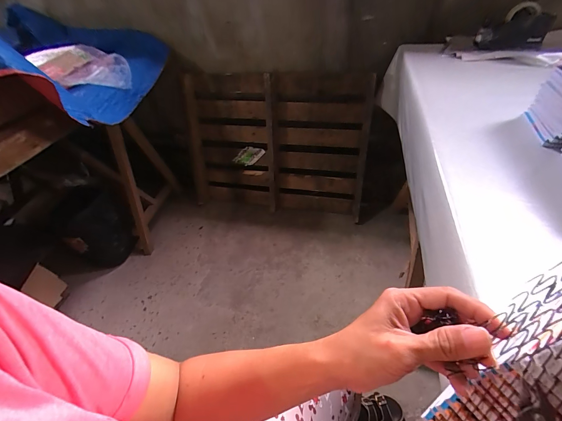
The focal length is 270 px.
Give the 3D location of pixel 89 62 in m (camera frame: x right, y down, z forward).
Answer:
(-0.704, -0.547, 1.041)

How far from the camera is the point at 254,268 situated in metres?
1.331

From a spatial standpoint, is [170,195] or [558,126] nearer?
[558,126]

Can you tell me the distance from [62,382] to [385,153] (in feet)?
4.756

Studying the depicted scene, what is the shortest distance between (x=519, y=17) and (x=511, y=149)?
696 mm

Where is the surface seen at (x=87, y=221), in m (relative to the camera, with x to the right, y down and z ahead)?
(-0.962, 0.057, 1.382)

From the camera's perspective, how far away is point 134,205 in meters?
1.331

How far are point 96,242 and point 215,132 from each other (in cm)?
82.5

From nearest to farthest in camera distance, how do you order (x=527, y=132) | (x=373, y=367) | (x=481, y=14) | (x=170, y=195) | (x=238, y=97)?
(x=373, y=367)
(x=527, y=132)
(x=481, y=14)
(x=238, y=97)
(x=170, y=195)

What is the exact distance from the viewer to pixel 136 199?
4.326ft

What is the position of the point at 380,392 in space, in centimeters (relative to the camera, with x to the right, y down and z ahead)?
(33.2, 60.5, 85.2)

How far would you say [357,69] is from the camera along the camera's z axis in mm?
1192

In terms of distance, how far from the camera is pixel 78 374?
0.672 ft

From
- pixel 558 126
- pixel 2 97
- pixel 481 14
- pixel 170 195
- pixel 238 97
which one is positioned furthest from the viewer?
pixel 170 195

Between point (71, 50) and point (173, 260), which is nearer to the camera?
point (71, 50)

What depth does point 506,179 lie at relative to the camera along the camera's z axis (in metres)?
0.466

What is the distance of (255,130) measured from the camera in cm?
144.8

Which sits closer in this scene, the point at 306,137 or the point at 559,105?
the point at 559,105

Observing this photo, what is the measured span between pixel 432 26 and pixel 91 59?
1340 millimetres

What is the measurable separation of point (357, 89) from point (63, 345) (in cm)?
136.1

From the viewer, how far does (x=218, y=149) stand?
159.5 centimetres

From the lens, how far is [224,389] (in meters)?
0.252

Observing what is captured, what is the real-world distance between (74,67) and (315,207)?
1.175 m
